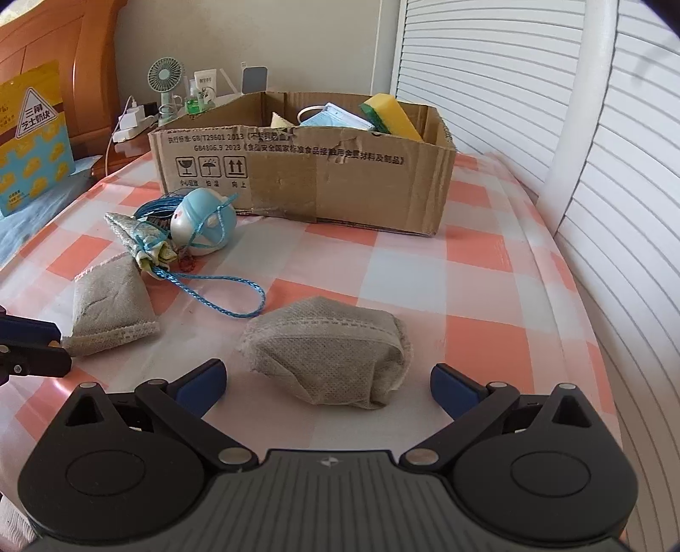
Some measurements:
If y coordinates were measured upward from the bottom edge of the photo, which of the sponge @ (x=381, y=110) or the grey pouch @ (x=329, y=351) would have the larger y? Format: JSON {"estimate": "the sponge"}
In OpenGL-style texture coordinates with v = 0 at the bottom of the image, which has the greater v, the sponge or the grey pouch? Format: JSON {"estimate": "the sponge"}
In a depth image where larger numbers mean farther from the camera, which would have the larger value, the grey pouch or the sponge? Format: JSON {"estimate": "the sponge"}
